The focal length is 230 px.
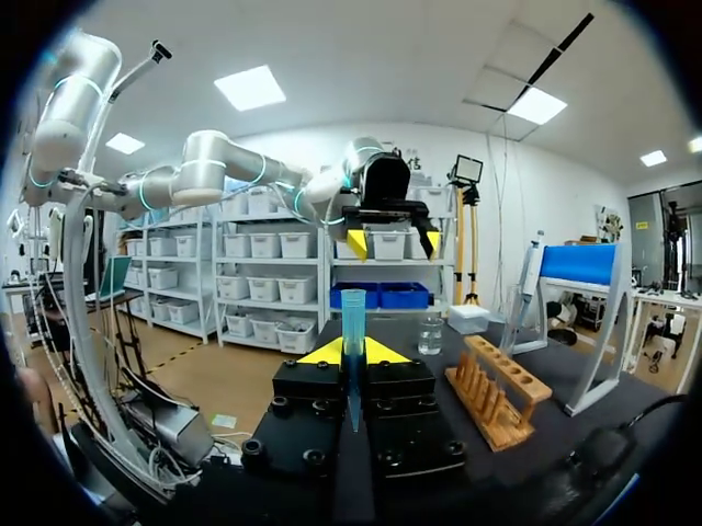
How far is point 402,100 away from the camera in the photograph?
80.44 inches

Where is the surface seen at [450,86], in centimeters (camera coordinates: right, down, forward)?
(92.6, -166.4, 167.5)

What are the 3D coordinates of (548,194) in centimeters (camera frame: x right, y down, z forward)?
(279.7, -88.7, 239.0)

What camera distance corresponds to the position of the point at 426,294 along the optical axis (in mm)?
1880

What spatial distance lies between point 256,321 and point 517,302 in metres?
2.220

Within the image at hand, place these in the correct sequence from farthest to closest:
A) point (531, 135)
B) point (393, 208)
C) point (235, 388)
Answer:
1. point (531, 135)
2. point (235, 388)
3. point (393, 208)

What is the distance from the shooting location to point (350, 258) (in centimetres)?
196.8

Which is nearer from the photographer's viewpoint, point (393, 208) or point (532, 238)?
point (393, 208)

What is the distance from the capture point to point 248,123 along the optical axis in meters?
2.360

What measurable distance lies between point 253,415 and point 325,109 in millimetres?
2919

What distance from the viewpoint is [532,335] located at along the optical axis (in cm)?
51.8

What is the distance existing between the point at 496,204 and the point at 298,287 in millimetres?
2451

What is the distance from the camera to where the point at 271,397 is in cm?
133.6

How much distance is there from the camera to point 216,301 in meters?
2.067

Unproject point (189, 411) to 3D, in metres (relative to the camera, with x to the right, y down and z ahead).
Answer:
(-0.702, 0.658, 0.613)

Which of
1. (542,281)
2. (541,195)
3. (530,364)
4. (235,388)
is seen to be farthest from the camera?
(541,195)

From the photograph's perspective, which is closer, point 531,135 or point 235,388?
point 235,388

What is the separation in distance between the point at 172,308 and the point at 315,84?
3.013 meters

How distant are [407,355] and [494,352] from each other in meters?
0.248

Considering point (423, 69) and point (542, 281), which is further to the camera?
point (423, 69)

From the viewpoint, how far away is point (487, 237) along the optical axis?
2423mm

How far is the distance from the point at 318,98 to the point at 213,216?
1.674 m

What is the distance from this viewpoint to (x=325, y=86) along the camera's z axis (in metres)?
1.828
